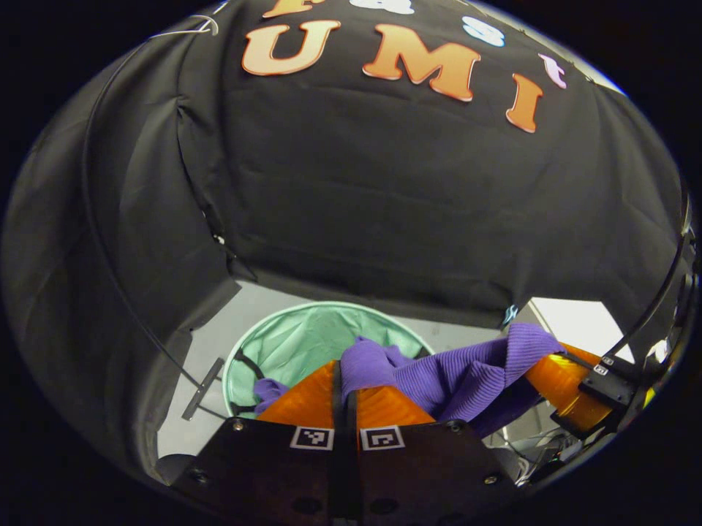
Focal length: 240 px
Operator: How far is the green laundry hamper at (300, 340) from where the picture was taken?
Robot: 17.0 in
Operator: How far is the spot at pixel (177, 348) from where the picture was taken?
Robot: 22.2 in
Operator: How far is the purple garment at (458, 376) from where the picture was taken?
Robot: 5.6 in
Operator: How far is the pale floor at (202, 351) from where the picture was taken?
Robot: 23.5 in
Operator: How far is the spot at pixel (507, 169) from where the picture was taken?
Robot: 23.9 in
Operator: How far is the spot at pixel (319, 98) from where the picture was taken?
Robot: 21.6 in
